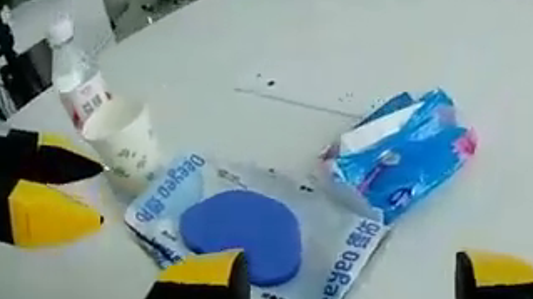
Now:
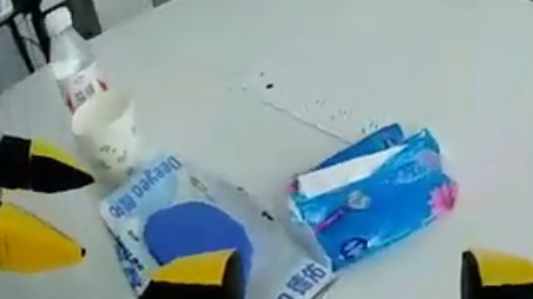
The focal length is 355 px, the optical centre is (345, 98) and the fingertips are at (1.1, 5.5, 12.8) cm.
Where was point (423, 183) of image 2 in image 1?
[443, 136]
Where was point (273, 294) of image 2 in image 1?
[335, 255]
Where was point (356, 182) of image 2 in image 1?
[389, 138]
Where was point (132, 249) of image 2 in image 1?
[172, 248]
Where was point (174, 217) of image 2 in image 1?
[209, 209]
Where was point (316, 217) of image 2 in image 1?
[357, 178]
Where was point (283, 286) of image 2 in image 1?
[343, 245]
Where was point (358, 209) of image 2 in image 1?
[392, 165]
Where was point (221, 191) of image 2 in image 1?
[253, 176]
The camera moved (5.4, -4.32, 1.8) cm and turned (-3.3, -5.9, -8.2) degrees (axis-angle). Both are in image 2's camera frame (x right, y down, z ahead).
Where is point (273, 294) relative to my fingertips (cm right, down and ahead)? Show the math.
In image 1: (335, 255)
Lens distortion: too large to triangulate
Depth ≈ 22.4 cm
Right of the camera ≈ -5.2 cm
Down from the camera ≈ 14.2 cm
Offset = (right, down, depth) - fingertips = (-5.2, 14.2, 22.4) - (1.1, 5.5, 12.8) = (-6.3, 8.7, 9.6) cm
Is that point where the fingertips would close? no
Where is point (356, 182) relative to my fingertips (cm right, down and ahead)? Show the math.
In image 1: (389, 138)
Lens distortion: small
With the camera's turn undone = (389, 138) rotated by (3.3, 5.9, 8.2) degrees = (421, 127)
Shift in x = 421 - 356 = 65 px
Pixels from centre = 421 - 345 = 76 px
Depth = (focal length * move right - pixels from centre * move ahead) / shift = (355 * 5.4 - 76 * 1.8) / 65 = (1917 - 136.8) / 65 = 1780.2 / 65 = 27.4 cm
Right of the camera = (x - centre x) * depth / focal length = (356 - 345) * 27.4 / 355 = 0.8 cm
Down from the camera = (y - centre y) * depth / focal length = (182 - 98) * 27.4 / 355 = 6.5 cm
Offset = (right, down, depth) - fingertips = (0.8, 6.5, 27.4) - (1.1, 5.5, 12.8) = (-0.3, 1.0, 14.6) cm
Is that point where the fingertips would close? no
